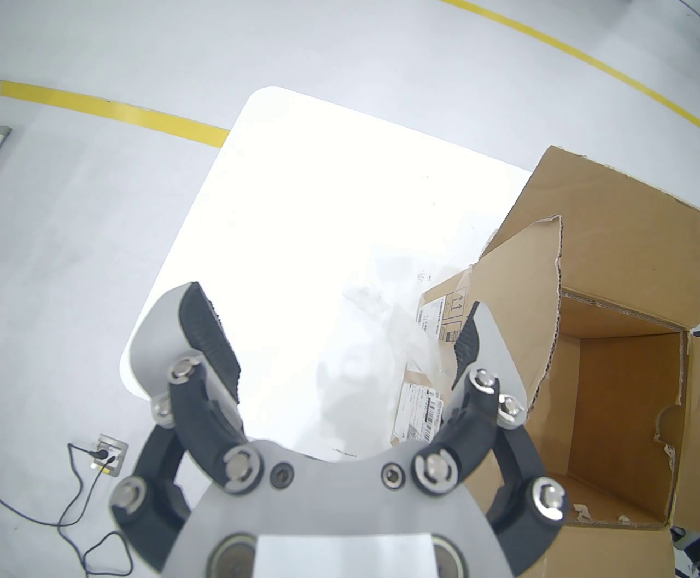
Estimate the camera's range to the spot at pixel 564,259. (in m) 0.26 m.
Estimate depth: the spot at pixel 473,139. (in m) 1.27 m.
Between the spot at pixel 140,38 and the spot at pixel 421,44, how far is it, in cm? 150 cm.
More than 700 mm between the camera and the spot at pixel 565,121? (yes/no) Yes.
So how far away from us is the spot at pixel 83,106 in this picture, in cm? 112 cm.
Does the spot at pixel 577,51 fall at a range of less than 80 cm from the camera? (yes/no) No.
